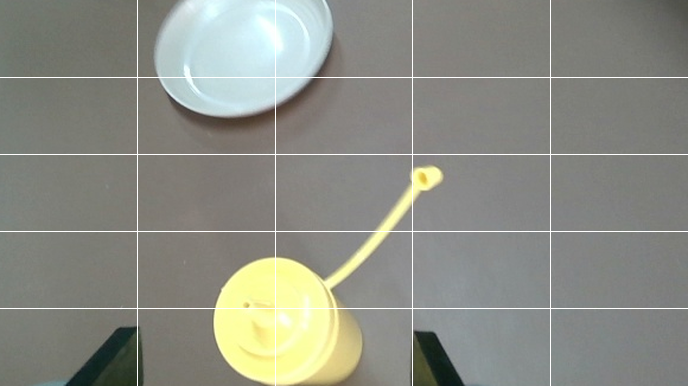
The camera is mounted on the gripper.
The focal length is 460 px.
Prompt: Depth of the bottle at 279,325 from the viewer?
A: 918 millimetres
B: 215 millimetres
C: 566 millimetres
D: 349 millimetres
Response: B: 215 millimetres

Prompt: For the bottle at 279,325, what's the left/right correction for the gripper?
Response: left 4 millimetres

